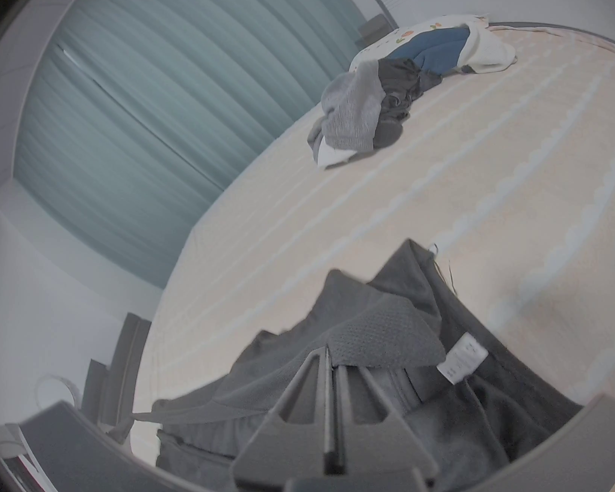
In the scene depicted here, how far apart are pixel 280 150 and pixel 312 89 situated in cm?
84.0

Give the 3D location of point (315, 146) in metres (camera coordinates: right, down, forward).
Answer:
(0.014, -0.217, 0.398)

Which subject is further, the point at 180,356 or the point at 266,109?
the point at 266,109

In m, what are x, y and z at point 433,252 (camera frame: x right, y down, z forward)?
(0.108, 0.006, 0.146)

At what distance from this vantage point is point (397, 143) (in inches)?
10.46

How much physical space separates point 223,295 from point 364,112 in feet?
1.393

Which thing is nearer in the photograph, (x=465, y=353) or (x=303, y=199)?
(x=465, y=353)

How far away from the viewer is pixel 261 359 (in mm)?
204

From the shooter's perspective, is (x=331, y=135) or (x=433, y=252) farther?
(x=331, y=135)

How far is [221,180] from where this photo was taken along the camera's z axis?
153.3cm

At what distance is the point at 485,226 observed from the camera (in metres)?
0.122

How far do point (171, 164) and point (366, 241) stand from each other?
1.825 metres

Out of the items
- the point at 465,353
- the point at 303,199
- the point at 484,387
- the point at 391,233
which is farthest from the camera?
the point at 303,199

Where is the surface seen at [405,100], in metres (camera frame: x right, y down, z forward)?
(0.187, -0.290, 0.299)

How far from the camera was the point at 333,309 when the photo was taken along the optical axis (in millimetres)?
170

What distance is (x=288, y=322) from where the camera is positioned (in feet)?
0.709

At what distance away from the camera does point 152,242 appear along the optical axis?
6.066ft

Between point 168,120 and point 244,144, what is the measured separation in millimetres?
657

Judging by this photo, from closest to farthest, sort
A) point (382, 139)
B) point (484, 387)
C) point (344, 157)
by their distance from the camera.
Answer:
point (484, 387) → point (382, 139) → point (344, 157)

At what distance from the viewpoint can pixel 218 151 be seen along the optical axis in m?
1.386

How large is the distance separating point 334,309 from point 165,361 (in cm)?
62.0

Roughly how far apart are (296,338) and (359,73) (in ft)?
1.319

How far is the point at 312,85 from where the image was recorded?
1179mm
